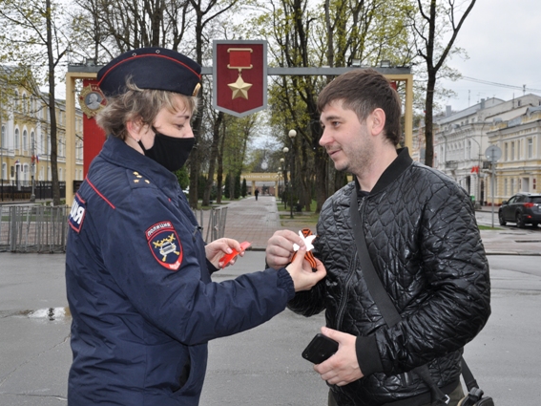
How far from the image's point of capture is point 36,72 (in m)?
27.9

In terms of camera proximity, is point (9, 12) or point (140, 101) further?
point (9, 12)

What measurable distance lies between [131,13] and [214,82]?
20055 mm

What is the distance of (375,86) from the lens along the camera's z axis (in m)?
2.22

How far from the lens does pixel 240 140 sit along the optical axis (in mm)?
61862

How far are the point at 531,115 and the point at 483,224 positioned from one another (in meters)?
33.7

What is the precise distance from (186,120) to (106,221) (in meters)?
0.51

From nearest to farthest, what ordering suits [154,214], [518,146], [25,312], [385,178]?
[154,214], [385,178], [25,312], [518,146]

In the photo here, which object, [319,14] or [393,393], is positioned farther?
[319,14]

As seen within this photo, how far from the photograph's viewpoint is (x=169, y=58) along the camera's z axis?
2043mm

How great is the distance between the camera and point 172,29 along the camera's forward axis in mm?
32281

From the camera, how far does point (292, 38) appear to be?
3062 cm

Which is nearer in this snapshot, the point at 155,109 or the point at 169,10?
the point at 155,109

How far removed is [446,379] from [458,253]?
472 mm

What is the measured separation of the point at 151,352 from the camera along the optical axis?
6.14 feet

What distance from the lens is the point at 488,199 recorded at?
6692cm

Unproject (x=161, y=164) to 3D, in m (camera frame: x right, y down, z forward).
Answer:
(-0.39, -0.14, 2.11)

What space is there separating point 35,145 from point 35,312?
67.3 meters

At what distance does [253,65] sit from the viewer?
45.5 feet

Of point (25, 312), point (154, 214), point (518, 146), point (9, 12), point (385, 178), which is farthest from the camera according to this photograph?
point (518, 146)

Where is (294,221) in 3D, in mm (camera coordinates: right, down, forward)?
(1169, 888, 28884)

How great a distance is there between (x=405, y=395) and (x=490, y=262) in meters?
13.2

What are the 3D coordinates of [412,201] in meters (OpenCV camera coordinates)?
(0.50, -0.01, 2.09)
